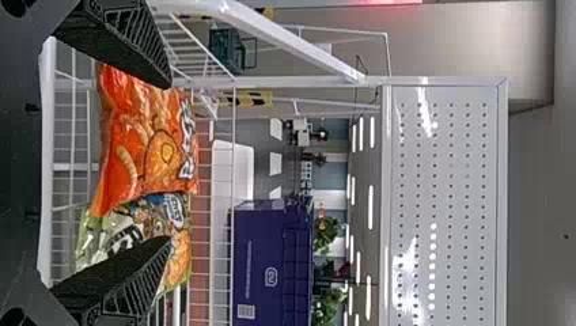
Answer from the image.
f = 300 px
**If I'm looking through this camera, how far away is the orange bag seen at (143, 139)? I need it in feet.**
Approx. 1.0 ft.

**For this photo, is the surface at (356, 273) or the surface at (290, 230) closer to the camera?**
The surface at (290, 230).

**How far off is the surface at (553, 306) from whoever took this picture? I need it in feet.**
Approx. 6.2 ft.

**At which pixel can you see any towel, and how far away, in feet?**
I'd need a view that shows the towel, and this one doesn't.

